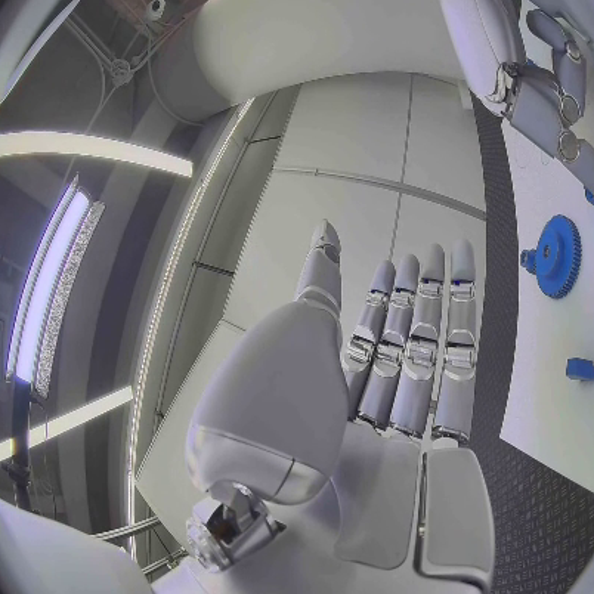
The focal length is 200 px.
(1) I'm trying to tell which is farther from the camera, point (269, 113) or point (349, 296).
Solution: Point (269, 113)
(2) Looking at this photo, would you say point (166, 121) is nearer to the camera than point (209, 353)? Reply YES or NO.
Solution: NO
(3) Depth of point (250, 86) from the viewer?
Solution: ~1.30 m
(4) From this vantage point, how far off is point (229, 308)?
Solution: ~1.21 m
